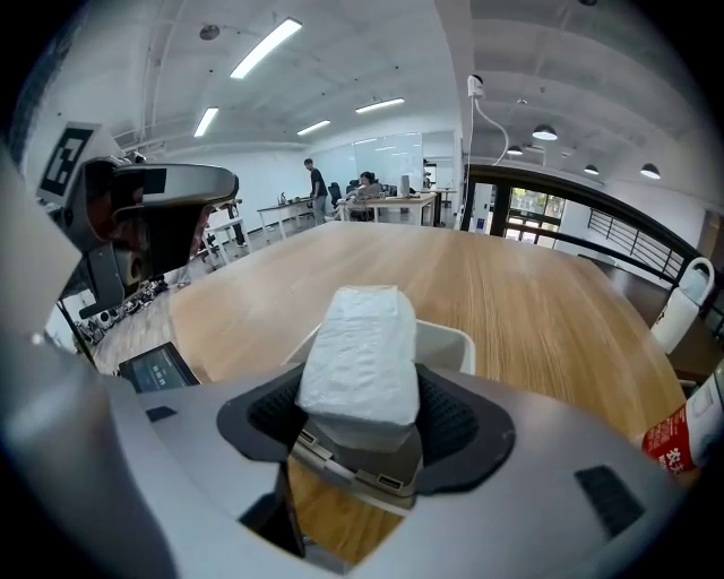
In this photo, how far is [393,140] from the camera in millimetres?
3988

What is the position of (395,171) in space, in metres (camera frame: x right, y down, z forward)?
(0.922, -3.298, 4.406)

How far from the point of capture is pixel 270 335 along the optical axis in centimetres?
23.2

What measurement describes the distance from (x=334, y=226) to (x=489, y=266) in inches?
25.85

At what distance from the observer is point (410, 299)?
0.924 ft

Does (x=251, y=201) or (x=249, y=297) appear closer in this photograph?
(x=249, y=297)

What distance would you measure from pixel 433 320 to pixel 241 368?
27.3 centimetres

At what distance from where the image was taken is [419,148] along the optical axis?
3.87m

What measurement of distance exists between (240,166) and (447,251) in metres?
6.29

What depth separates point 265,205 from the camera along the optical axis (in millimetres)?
4874

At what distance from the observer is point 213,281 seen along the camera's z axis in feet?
1.36

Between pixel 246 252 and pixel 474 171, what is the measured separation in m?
4.05

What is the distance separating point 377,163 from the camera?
446.1cm

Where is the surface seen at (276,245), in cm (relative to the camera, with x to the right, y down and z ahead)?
(-33.9, -15.2, 61.8)

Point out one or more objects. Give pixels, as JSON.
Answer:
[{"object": "pack", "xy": [360, 351]}]

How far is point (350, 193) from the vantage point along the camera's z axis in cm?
185.6

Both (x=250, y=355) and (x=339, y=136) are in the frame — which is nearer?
(x=250, y=355)
